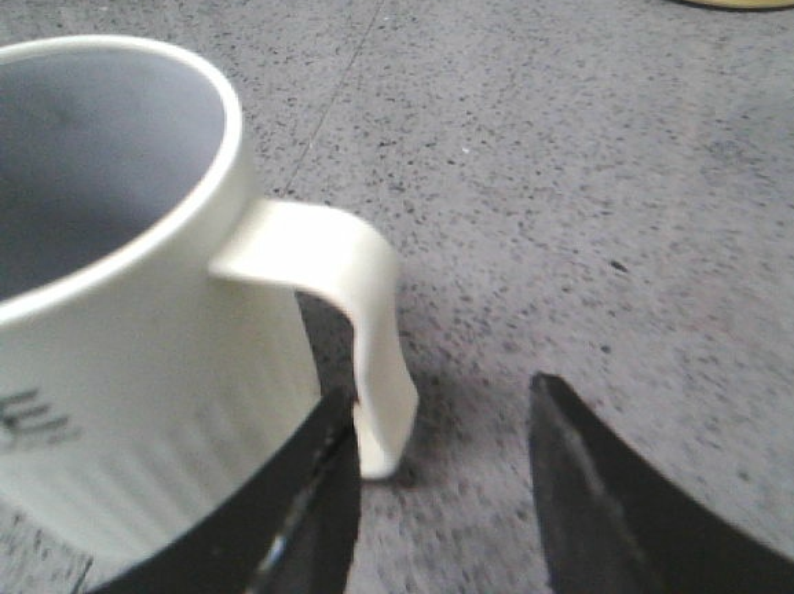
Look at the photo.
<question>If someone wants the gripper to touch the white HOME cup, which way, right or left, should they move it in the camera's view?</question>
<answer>left</answer>
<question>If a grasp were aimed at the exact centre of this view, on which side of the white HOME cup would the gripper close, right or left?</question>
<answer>right</answer>
